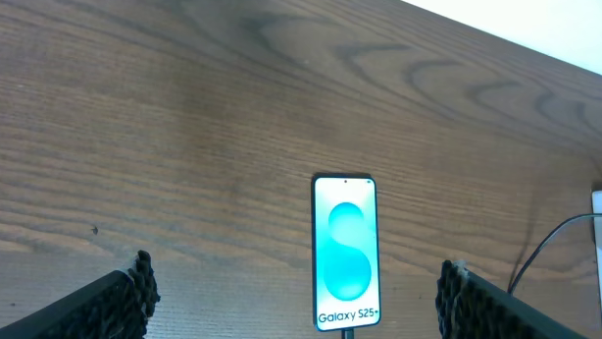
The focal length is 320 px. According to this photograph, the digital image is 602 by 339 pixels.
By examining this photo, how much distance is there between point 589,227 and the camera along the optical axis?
1.591 ft

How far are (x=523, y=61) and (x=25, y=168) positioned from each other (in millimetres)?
638

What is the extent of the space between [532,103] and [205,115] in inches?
18.96

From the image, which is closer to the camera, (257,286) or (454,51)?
(257,286)

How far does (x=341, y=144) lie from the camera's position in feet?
1.185

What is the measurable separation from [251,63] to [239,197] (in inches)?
5.60

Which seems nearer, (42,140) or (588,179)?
(42,140)

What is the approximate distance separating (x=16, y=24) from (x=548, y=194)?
26.00 inches

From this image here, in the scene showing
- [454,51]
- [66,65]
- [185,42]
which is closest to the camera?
[66,65]

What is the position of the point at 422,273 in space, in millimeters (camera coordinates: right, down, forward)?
(142, 122, 372)

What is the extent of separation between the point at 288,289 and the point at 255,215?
3.19 inches

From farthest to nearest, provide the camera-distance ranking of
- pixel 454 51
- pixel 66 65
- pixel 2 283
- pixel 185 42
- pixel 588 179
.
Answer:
pixel 588 179 → pixel 454 51 → pixel 185 42 → pixel 66 65 → pixel 2 283

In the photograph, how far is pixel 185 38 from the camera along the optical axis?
320 mm

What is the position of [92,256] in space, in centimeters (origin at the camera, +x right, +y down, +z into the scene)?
(-17.7, 7.4, 26.7)

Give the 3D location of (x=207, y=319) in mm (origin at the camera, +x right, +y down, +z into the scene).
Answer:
(-86, 137, 289)

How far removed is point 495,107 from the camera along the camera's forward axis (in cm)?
45.4

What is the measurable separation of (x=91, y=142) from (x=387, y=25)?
36.2 cm

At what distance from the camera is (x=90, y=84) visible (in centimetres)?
28.5

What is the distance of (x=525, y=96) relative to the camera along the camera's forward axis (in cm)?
48.0

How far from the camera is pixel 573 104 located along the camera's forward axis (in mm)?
516

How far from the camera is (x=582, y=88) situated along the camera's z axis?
20.93 inches

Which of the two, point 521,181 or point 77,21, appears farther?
point 521,181

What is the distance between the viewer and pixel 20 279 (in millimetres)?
249
